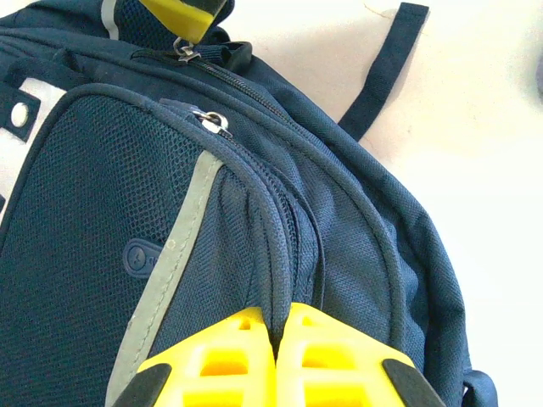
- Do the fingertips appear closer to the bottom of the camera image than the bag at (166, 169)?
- Yes.
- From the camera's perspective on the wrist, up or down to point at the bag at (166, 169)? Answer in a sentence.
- For the fingers to point right at the bag, the wrist-cam view says move up.
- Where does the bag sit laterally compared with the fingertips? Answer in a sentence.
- The left/right gap between the gripper fingers and the bag measures 1.5 in to the left.
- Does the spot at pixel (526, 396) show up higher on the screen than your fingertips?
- No.
